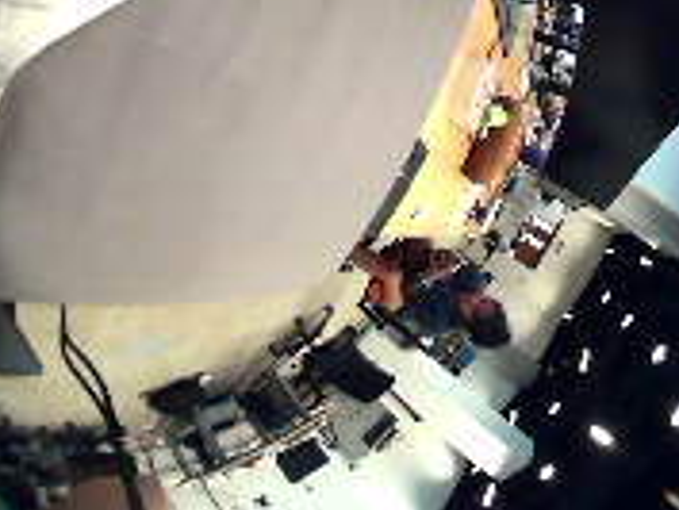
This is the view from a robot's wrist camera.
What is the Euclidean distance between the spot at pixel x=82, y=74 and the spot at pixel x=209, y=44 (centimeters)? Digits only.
5.1
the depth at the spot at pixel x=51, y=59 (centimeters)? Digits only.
4.8
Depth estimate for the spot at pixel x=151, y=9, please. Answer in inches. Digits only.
2.4
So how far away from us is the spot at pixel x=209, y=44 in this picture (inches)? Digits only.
3.3
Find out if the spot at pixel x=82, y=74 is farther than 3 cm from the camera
Yes.
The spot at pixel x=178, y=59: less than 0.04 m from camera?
No.
